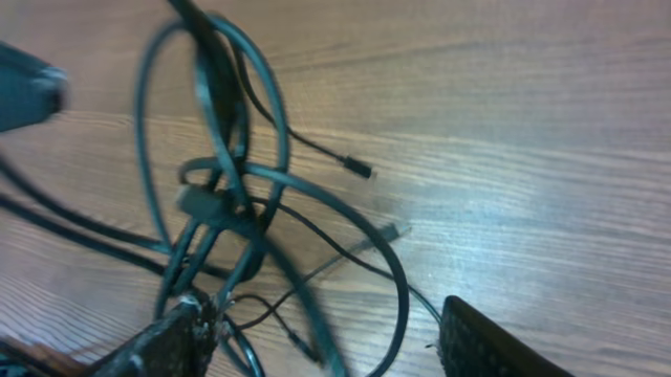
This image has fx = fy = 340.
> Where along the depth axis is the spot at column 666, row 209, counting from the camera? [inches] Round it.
11
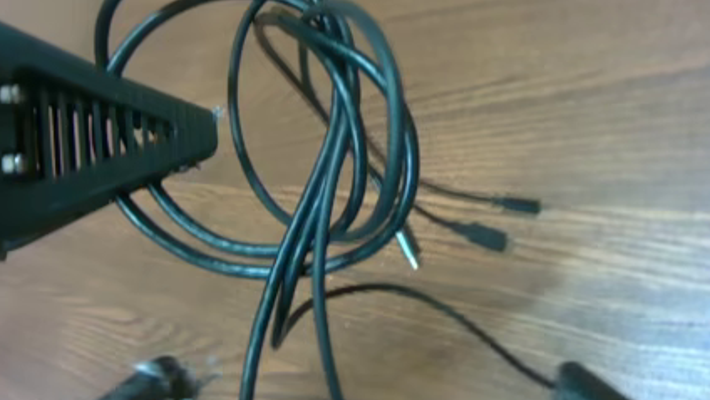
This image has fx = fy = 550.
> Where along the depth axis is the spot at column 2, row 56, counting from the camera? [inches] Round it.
6
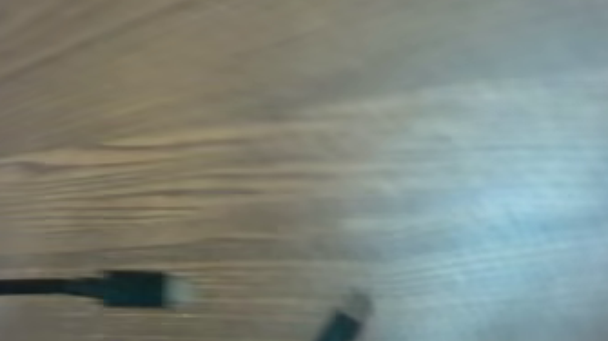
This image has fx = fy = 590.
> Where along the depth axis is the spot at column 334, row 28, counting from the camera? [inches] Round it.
14
